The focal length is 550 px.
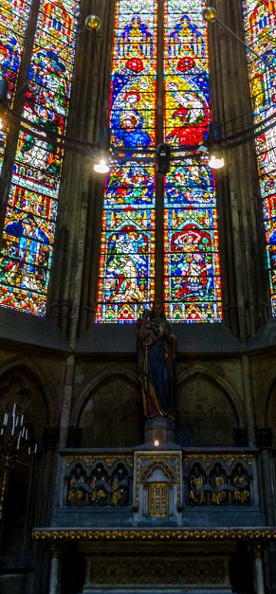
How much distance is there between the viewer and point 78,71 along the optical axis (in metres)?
11.8

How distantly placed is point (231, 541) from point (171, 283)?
4.89 m

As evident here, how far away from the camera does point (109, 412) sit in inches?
367

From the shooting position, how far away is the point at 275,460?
861cm

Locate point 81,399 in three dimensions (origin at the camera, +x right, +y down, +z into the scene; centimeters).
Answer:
(-94, 170, 919)

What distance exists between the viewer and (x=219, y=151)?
21.6 ft

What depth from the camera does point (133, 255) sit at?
1043 cm

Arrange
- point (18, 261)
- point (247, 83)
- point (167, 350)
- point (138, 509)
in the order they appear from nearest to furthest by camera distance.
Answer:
point (138, 509)
point (167, 350)
point (18, 261)
point (247, 83)

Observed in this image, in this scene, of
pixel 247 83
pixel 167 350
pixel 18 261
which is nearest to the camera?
pixel 167 350

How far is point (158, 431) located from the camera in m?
7.57

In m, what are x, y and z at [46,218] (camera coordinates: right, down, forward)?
(-1.70, -1.46, 10.34)

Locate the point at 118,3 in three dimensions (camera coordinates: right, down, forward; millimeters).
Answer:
(-464, -6919, 13090)

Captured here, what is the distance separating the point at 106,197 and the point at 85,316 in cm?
256

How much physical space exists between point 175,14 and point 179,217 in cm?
545

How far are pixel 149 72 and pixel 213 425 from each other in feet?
25.4

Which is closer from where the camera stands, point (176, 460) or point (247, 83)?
point (176, 460)

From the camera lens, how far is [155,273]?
33.3ft

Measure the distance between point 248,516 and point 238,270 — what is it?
4.54 metres

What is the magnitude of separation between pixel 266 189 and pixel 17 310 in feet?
16.8

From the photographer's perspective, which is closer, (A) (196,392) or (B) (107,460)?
(B) (107,460)

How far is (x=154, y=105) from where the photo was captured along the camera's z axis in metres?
11.7

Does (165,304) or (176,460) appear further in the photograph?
(165,304)

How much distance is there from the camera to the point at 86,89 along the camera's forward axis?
1158 centimetres
